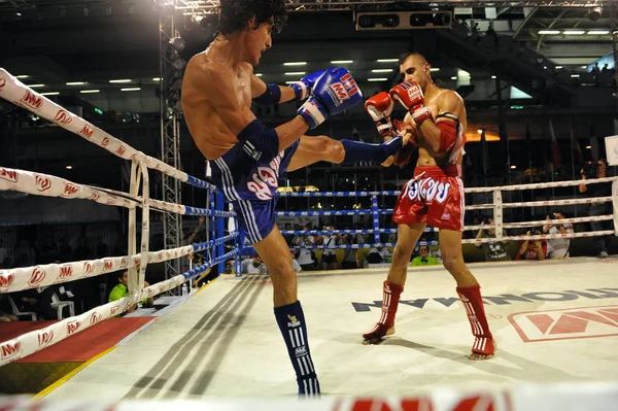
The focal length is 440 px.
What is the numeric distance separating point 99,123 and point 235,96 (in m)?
13.8

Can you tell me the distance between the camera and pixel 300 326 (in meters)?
1.59

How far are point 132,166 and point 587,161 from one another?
1524 cm

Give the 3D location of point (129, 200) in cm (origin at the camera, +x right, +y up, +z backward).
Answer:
(-98, 3, -240)

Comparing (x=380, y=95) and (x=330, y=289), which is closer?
(x=380, y=95)

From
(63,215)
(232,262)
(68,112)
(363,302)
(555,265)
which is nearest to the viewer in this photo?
(68,112)

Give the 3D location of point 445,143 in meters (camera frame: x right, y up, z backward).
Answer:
(0.66, 0.30, -2.13)

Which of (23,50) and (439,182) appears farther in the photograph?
(23,50)

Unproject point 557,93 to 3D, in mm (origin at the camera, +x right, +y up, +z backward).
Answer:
(7957, 3591, -14078)

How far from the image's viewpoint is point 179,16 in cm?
791

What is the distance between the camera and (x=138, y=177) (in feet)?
8.39

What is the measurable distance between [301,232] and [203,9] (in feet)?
14.6

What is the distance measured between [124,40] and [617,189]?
13.5 m

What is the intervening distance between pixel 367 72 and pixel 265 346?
1487cm

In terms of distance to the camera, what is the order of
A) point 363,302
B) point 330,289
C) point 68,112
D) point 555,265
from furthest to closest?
1. point 555,265
2. point 330,289
3. point 363,302
4. point 68,112

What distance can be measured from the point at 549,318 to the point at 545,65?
14.4 metres

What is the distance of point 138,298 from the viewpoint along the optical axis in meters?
2.41

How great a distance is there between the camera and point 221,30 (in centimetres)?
165

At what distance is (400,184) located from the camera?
13117mm

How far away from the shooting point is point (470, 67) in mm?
14258

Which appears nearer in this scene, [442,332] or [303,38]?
[442,332]

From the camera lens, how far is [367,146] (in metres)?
2.10

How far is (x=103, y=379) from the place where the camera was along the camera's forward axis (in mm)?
1846
